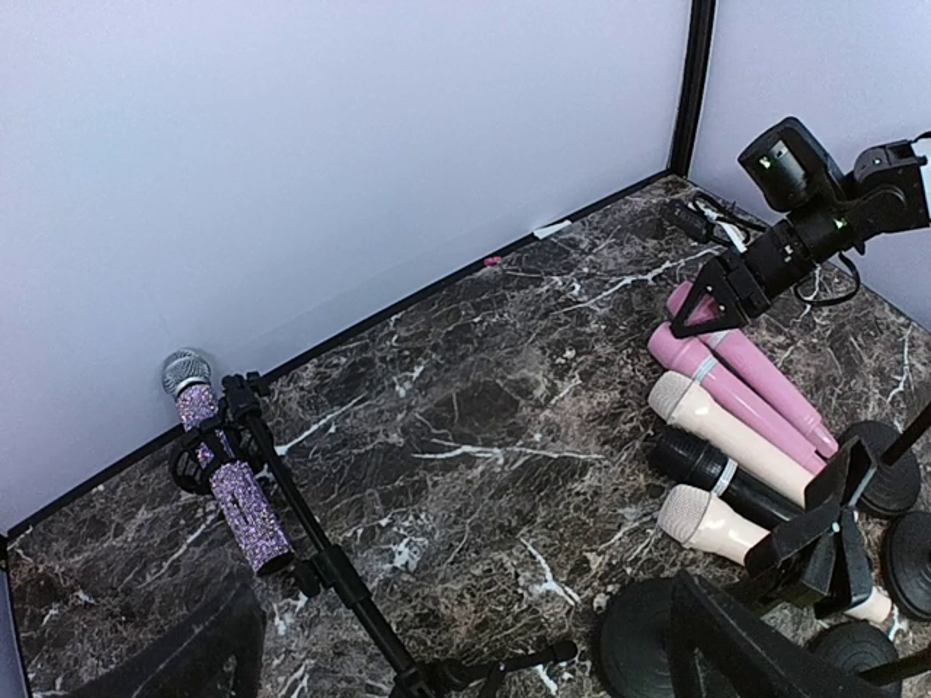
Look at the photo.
Q: If this photo were rotated 180 degrees, which side of the glittery purple microphone located at (250, 516) would the pink microphone located at (732, 345) be on: right or left? Format: JSON
A: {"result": "left"}
Q: If this photo were flipped vertically, which side of the pink microphone located at (732, 345) would the glittery purple microphone located at (250, 516) appear on, left or right? Format: JSON
A: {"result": "left"}
